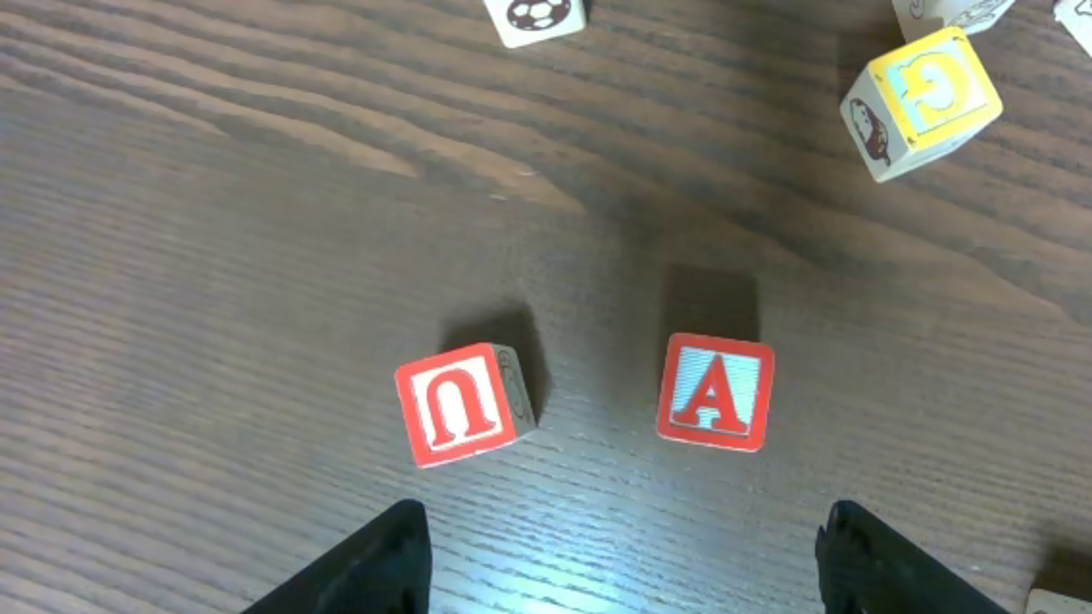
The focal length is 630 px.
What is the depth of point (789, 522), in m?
0.200
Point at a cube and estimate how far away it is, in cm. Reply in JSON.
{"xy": [468, 412], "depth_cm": 17.9}
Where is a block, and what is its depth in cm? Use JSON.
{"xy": [919, 102], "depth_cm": 17.9}
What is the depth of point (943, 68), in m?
0.179
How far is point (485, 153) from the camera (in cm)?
21.8
